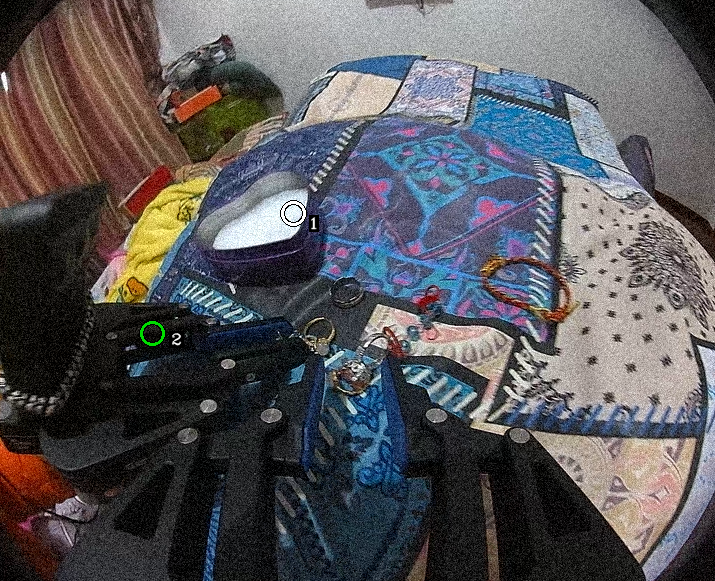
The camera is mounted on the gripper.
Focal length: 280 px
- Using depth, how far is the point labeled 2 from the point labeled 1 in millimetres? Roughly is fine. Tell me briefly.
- The point labeled 1 lies at a distance from the point labeled 2 of about 127 mm.
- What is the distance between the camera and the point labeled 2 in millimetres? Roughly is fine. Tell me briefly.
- Looking through the camera, the point labeled 2 is about 119 mm away.
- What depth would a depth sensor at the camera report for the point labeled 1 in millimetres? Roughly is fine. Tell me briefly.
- In this image, the depth of the point labeled 1 is roughly 193 mm.
